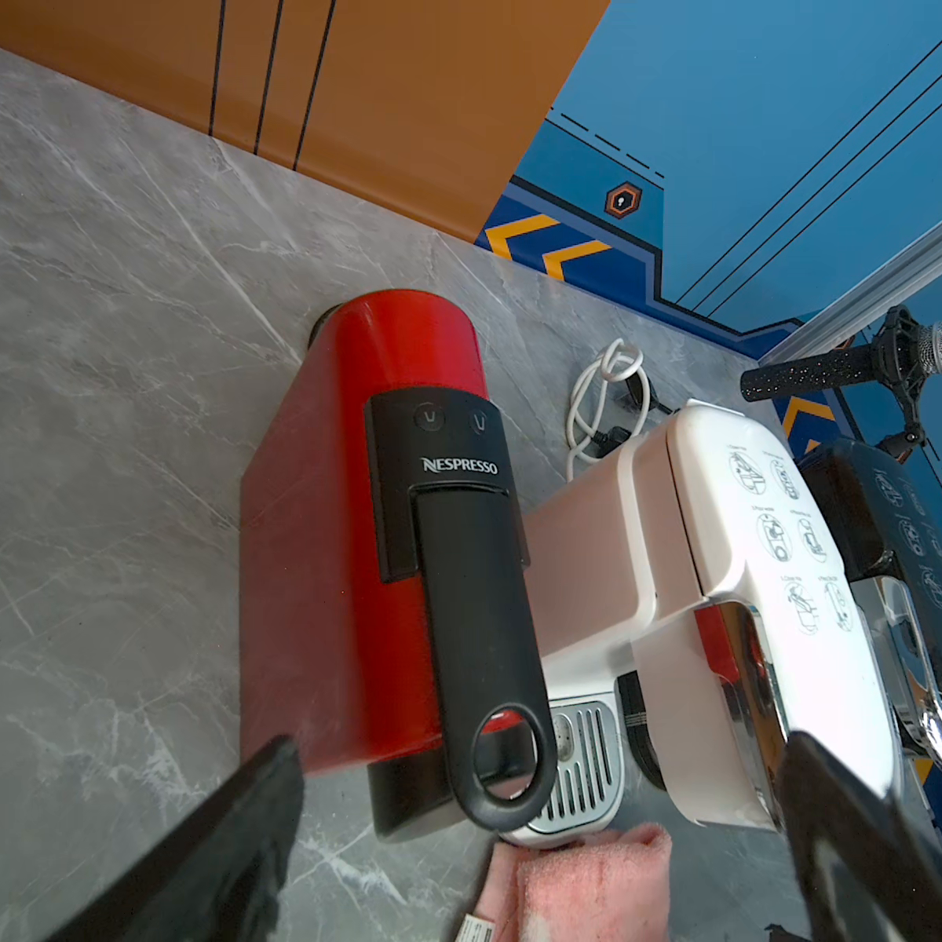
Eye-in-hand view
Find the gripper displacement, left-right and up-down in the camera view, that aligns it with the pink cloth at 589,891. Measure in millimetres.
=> 29mm to the right, then 282mm down
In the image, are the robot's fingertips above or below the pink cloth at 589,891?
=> above
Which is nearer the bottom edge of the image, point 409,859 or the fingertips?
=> point 409,859
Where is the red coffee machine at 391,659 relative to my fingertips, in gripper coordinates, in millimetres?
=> 54mm to the left, then 53mm down, then 74mm forward
